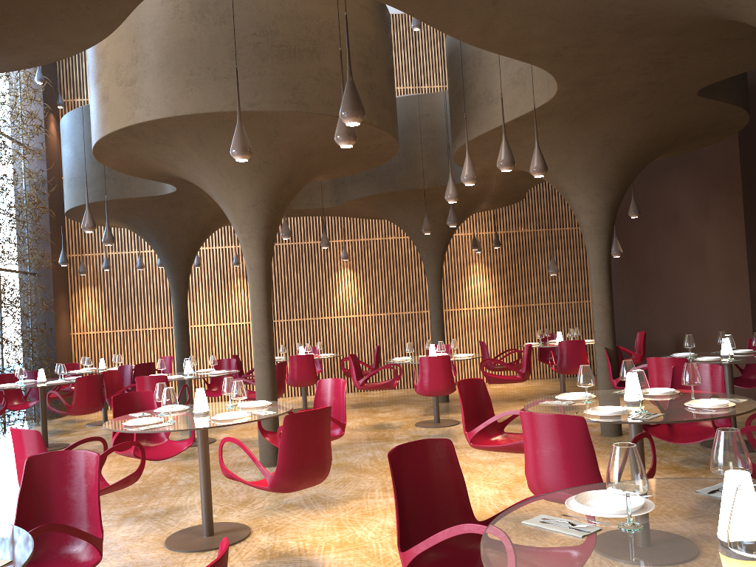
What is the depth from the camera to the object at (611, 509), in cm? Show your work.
Opposite edges: (564, 502), (654, 505)
Actual size across the view ≈ 35.2 cm
Size in the image = √((654 − 564)² + (505 − 502)²) = 90 px
Focal length ≈ 650 px
Distance from the camera = focal length × actual size ÷ size in the image = 650 × 35.2 ÷ 90 = 254.2 cm
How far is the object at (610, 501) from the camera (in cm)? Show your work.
Opposite edges: (567, 499), (640, 507)
Actual size across the view ≈ 28.9 cm
Size in the image = √((640 − 567)² + (507 − 499)²) = 73 px
Distance from the camera = focal length × actual size ÷ size in the image = 650 × 28.9 ÷ 73 = 257.3 cm
